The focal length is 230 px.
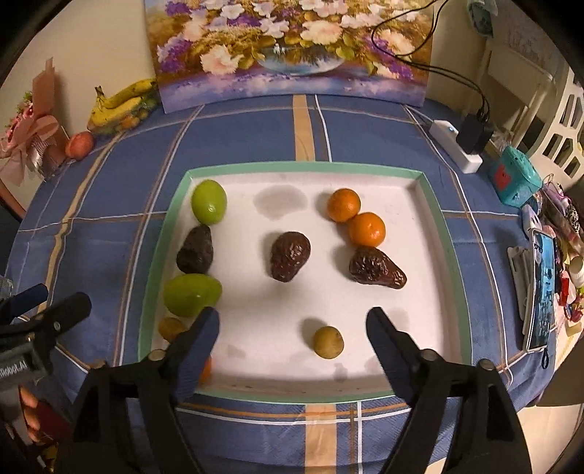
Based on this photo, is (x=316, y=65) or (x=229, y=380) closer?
(x=229, y=380)

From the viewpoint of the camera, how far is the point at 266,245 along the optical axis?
219 mm

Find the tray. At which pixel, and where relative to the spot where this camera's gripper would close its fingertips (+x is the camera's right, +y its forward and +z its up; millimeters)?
(306,168), offset (17, 109, 128)

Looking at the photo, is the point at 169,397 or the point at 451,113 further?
the point at 451,113

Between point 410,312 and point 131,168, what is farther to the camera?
point 131,168

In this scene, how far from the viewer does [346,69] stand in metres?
0.323

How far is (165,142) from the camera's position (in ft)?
1.030

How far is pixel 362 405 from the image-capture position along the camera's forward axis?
14.9cm

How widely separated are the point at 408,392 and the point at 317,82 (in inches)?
18.92

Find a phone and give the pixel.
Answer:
(541, 291)

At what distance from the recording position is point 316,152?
0.910 feet

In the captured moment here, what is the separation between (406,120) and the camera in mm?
334

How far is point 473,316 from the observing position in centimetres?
17.5

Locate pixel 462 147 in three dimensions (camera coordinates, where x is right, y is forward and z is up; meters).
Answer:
(0.286, 0.262, 0.172)

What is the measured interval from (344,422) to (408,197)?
0.255m

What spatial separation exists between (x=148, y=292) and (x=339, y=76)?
47.3 cm

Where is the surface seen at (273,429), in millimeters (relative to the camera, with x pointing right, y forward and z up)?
(-14, 141, -149)

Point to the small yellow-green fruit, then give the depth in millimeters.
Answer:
(328,342), 160 millimeters

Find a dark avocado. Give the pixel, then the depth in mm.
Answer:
(196, 250), 184 mm

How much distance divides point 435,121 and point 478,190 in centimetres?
15.1

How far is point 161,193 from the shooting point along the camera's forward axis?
26.1 cm
